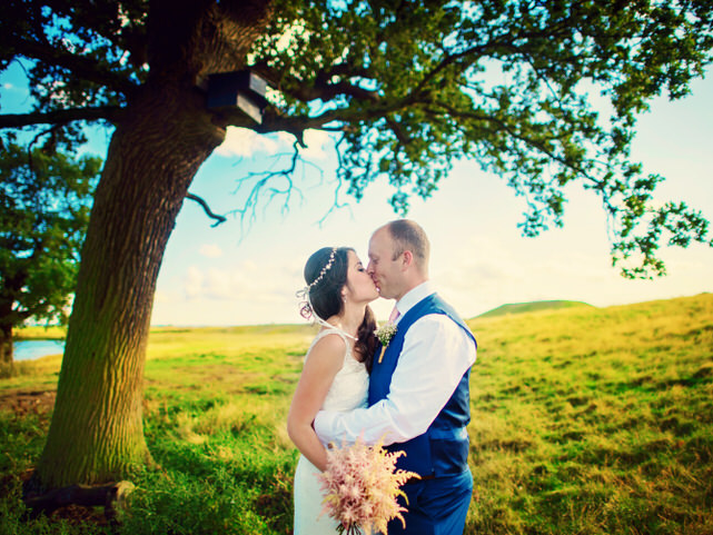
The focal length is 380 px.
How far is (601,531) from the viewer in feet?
14.7

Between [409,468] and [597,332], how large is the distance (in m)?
14.3

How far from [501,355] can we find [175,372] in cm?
1311

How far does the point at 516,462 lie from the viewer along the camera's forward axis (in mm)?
6758

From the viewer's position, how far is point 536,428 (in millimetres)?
8101

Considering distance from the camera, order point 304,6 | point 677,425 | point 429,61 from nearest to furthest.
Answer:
point 677,425 < point 304,6 < point 429,61

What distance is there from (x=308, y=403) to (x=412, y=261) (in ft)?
4.55

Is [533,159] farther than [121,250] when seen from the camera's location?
Yes

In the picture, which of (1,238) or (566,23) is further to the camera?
(1,238)

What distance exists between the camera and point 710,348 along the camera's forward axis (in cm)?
915

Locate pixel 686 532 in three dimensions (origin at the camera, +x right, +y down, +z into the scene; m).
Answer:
(3.68, 2.95, 4.13)

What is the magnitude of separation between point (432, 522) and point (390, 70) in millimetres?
8277

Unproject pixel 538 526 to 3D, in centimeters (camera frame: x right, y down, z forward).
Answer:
(241, 342, 494)

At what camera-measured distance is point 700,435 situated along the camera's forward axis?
6.03 meters

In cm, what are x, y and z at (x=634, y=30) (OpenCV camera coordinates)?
(455, -387, 609)

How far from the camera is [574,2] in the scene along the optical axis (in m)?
6.18

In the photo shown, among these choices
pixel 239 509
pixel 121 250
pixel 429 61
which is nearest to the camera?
pixel 239 509

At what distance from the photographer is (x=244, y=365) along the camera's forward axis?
1684cm

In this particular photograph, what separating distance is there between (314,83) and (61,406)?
7343 mm

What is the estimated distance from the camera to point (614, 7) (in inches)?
234

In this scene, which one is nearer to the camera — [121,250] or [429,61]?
[121,250]

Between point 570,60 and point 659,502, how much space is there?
23.4 feet

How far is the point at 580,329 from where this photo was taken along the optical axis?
15.1 meters
